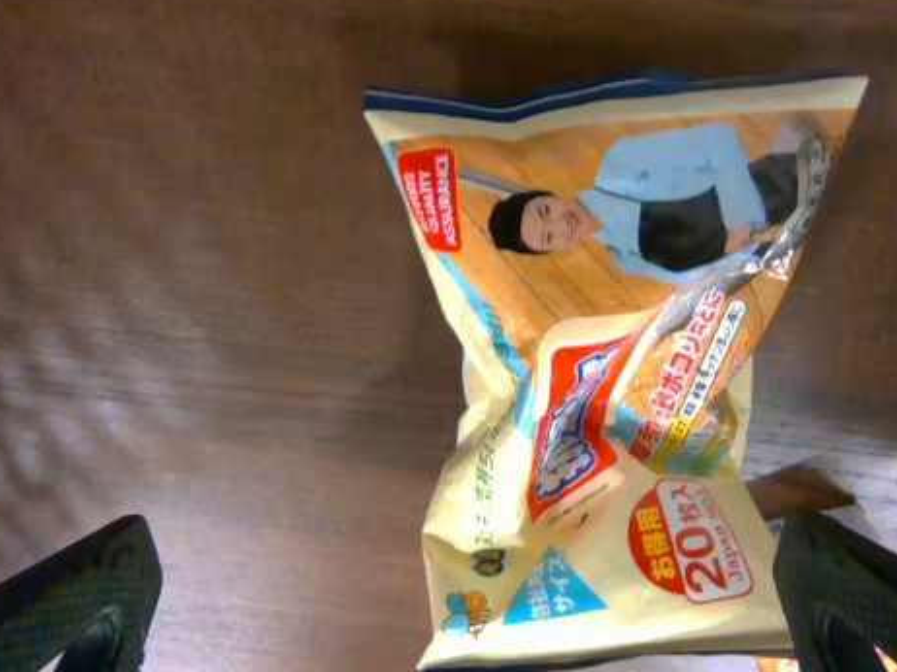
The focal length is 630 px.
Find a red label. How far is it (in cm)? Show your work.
Pixel: (424, 166)
Opposite edges: (426, 150), (432, 247)
Span in pixels = √((432 - 426)² + (247 - 150)²) = 97 px
Physical span ≈ 2.6 cm
Depth = focal length · physical span / span in pixels = 630 · 2.6 / 97 = 16.9 cm
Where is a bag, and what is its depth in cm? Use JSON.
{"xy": [610, 197], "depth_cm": 16.9}
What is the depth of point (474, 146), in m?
0.17
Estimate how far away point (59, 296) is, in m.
0.24
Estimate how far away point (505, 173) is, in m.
0.17
